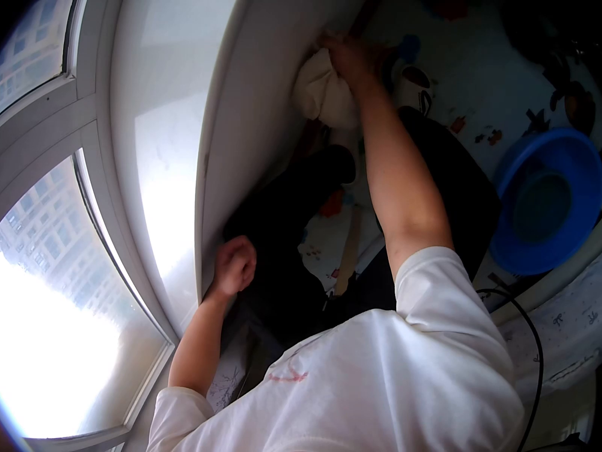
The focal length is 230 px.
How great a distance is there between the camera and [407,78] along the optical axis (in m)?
0.489

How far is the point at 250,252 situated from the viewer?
1.128ft

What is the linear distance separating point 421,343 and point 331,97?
0.339 m

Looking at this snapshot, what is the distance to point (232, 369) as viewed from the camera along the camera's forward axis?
0.947 meters

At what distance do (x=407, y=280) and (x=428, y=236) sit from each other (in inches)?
2.19

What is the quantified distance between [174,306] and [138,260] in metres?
0.339

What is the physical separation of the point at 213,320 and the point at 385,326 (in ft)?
0.903

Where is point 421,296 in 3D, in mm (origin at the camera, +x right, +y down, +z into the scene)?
(108, 63, 179)

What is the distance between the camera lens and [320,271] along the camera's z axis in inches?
43.14

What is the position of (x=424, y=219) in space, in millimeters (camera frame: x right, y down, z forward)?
(139, -8, 234)

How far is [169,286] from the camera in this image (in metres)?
0.522

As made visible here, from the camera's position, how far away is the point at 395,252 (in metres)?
0.243

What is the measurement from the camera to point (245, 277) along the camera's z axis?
0.357 metres

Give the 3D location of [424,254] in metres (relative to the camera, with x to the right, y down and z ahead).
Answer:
(0.123, 0.028, 0.205)

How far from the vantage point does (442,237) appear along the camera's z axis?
215mm

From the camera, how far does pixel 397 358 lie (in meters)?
0.160
